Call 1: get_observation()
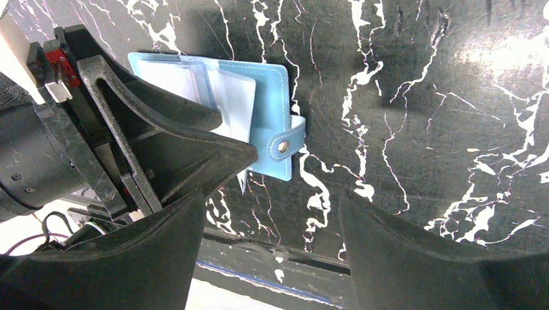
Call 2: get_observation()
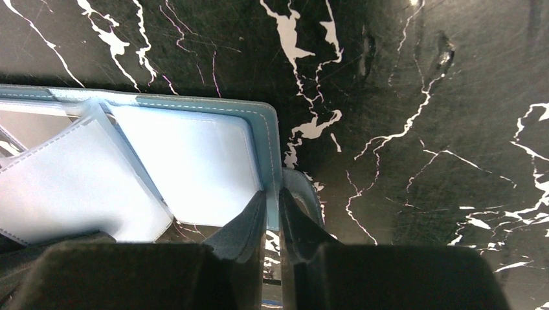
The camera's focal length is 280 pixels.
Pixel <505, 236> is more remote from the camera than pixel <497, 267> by 11.3 cm.
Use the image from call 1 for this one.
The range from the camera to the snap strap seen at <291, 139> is 21.6 cm.
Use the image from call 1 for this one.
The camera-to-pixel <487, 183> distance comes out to 19.2 cm.
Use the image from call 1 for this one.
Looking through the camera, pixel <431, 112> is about 18.2 cm away.
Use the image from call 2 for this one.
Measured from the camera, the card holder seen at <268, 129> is 11.5 cm away.
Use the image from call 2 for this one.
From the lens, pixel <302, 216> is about 10.2 cm away.
